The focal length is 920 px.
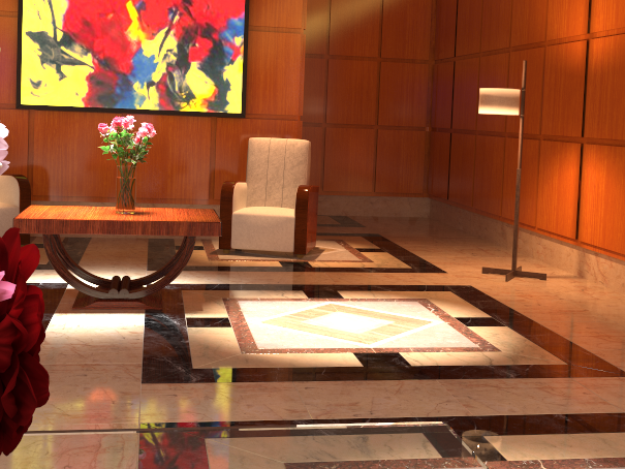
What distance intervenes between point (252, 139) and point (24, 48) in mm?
2130

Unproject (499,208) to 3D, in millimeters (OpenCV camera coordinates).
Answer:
(1786, -253, 8721)

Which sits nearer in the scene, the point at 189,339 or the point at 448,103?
the point at 189,339

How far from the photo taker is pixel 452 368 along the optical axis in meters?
4.42

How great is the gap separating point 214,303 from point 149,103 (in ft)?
9.93

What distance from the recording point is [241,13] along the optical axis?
8142 mm

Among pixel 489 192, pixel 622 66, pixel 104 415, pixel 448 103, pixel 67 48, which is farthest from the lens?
pixel 448 103

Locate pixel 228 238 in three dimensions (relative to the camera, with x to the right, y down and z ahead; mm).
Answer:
(-690, 27, 7582)

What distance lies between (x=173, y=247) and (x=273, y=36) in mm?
2127

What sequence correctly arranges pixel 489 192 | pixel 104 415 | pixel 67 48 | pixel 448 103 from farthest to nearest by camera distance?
pixel 448 103, pixel 489 192, pixel 67 48, pixel 104 415

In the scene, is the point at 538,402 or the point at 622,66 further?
the point at 622,66

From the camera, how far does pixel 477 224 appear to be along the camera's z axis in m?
9.45

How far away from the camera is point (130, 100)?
26.5 feet

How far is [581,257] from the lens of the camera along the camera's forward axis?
7.17 m

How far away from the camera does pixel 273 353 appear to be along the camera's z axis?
4557mm

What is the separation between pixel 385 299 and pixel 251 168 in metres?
2.39

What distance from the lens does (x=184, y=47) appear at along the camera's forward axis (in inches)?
319

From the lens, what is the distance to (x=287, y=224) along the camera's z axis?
7.49 metres

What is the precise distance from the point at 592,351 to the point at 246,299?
2150 millimetres

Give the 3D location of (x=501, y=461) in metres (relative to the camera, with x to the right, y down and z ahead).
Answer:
(0.66, 0.79, 3.25)

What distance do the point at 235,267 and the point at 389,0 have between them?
194 inches

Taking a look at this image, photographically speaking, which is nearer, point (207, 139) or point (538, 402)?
point (538, 402)

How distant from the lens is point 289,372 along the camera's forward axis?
4.24m
